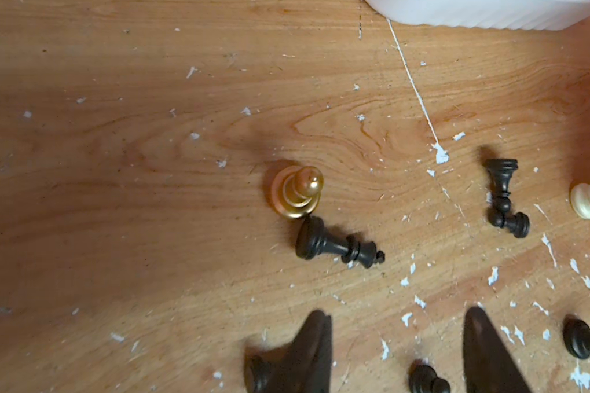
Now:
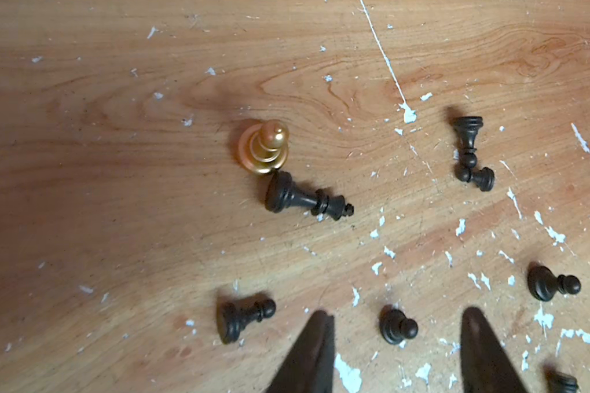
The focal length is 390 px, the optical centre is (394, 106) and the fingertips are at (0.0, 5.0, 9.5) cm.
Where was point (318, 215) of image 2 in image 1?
[349, 262]
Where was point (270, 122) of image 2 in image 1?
[304, 167]
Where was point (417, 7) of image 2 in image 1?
[450, 43]
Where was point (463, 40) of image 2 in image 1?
[496, 77]
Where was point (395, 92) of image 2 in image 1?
[428, 131]
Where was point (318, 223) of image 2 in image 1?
[348, 270]
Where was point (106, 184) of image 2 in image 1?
[141, 227]
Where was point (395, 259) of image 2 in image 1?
[425, 310]
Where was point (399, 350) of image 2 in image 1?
out of view
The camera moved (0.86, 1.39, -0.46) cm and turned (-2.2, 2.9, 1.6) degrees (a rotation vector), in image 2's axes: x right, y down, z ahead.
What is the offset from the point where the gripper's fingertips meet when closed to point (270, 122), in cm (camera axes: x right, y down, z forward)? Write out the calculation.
Same point in image 1: (304, 167)
Lens distortion: small
With the camera's turn undone = (304, 167) rotated by (2.2, -2.9, -1.6) degrees = (285, 155)
Shift in y = 155 − 122 = 33 px
Pixels from centre = 155 − 106 = 49 px
Depth = (focal length × move down − pixels from centre × move ahead) / shift = (390 × 1.39 − 49 × (-0.46)) / 33 = (542.1 − (-22.54)) / 33 = 564.64 / 33 = 17.1 cm
Right of the camera = (x − centre x) × depth / focal length = (270 − 394) × 17.1 / 390 = -5.4 cm
Down from the camera = (y − centre y) × depth / focal length = (122 − 106) × 17.1 / 390 = 0.7 cm
From the fingertips = (right, down, depth) − fingertips = (-5.4, 0.7, 17.1) − (0.0, 5.0, 9.5) = (-5.4, -4.3, 7.6) cm
Between the fingers? no
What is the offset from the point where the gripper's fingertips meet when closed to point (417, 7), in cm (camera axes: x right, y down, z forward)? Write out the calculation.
Same point in image 1: (450, 43)
Lens distortion: small, but non-square pixels can throw off triangulation
Depth by eye ≈ 29.2 cm
Right of the camera ≈ 1.7 cm
Down from the camera ≈ -6.9 cm
From the fingertips = (right, down, depth) − fingertips = (1.7, -6.9, 29.2) − (0.0, 5.0, 9.5) = (1.7, -11.9, 19.7) cm
Between the fingers? no
